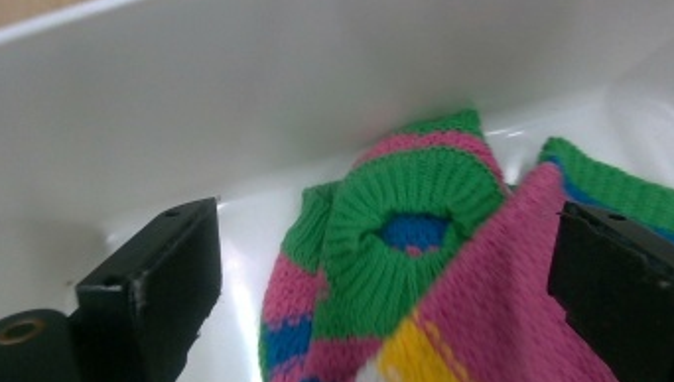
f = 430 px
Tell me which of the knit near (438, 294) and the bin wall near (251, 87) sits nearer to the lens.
the knit
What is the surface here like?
Smooth, white and slightly shiny
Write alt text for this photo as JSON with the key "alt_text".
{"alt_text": "Colorful striped knitwear in a white container, with black gripper fingers at either side."}
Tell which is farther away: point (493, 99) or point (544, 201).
point (493, 99)
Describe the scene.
Brightly colored knitwear in green, pink, blue and yellow lies bunched up against a smooth white wall. Two black gripper fingers reach in from the left and right edges of the view. The image is slightly blurry.
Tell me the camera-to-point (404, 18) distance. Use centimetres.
11.6cm
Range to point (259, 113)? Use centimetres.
13.7cm
